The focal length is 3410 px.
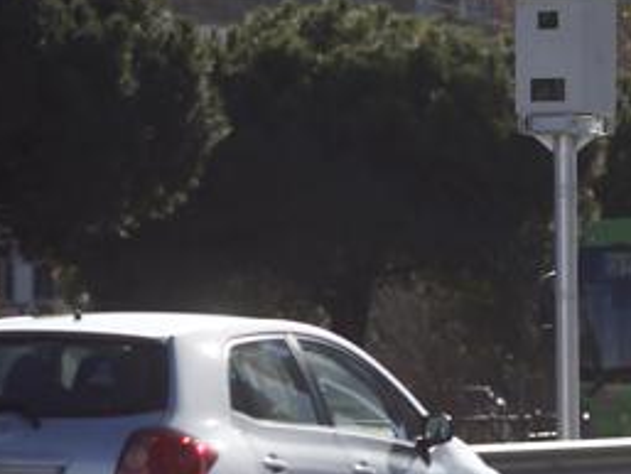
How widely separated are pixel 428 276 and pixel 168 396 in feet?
158

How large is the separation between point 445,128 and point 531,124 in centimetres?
3391

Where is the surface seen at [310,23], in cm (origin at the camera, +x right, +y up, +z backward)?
(-9, 387, -6189)

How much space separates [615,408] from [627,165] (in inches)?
1069

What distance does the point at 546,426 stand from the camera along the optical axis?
183 feet

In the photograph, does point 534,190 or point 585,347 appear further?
point 534,190

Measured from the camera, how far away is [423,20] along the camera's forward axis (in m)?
62.7

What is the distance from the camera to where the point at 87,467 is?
43.4ft

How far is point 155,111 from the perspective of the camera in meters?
53.1

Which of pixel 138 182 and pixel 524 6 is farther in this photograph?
pixel 138 182

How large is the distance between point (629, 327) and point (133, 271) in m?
20.9

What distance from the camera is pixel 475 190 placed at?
197ft

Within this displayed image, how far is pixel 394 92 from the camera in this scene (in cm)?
6040

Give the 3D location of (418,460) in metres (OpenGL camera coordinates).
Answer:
(0.46, -0.99, -15.08)

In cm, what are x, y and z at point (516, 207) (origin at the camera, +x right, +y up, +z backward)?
(356, 52, -6029)

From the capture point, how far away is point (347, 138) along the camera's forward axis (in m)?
59.7

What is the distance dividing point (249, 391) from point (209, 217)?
44.4 metres

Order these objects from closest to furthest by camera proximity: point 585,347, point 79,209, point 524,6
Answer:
point 524,6, point 585,347, point 79,209

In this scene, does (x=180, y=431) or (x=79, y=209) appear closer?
(x=180, y=431)

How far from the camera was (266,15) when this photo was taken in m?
62.5

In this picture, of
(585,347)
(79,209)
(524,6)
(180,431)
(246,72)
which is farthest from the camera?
(246,72)

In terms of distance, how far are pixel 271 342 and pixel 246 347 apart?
237 millimetres

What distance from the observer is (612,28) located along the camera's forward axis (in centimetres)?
2641
